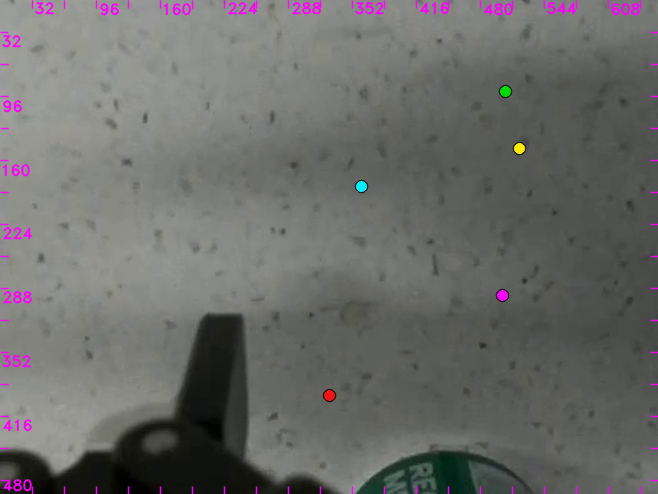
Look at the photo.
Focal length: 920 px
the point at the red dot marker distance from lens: 240 mm
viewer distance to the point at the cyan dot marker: 219 mm
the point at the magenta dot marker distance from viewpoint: 231 mm
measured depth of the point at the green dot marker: 211 mm
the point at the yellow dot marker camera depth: 216 mm
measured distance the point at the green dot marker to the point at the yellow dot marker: 14 mm
